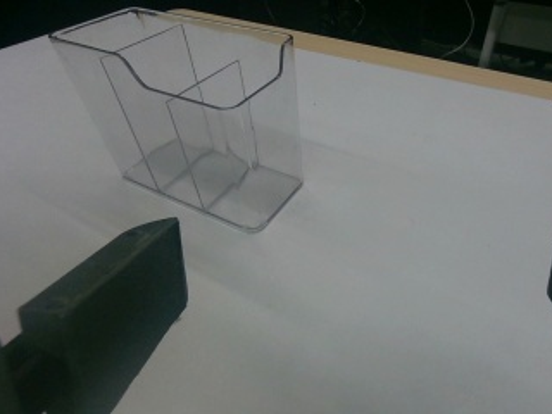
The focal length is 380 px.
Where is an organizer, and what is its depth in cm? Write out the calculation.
Pixel: (169, 57)
Opposite edges: (83, 100), (297, 137)
Apparent size = sqrt((297 - 83)^2 + (137 - 100)^2) = 217 px
True size: about 13.2 cm
Depth = focal length * true size / apparent size = 380 * 13.2 / 217 = 23.1 cm
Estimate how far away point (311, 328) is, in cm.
18.7
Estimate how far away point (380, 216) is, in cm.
24.3
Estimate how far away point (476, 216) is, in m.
0.24
